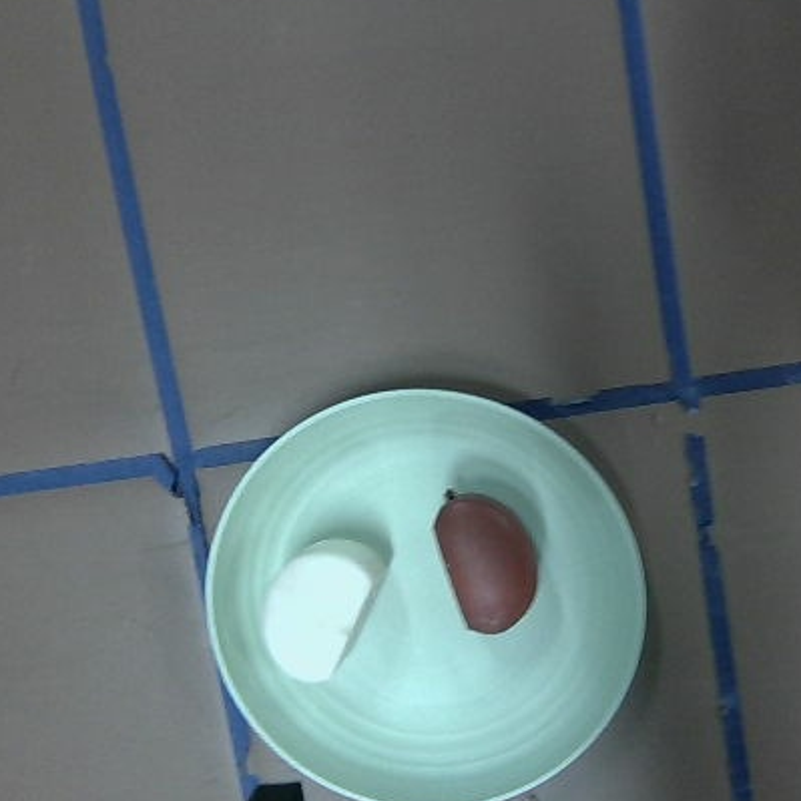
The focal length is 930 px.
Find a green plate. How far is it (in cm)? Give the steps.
Pixel: (436, 717)
Edges: (207, 600), (645, 600)
Span in the image = 645 - 207 = 438 px
Real span ≈ 20.0 cm
Depth = focal length * real span / span in the image = 930 * 20.0 / 438 = 42.5 cm
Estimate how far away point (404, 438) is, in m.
0.434
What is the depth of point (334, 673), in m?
0.450
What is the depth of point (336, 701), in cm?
45.1
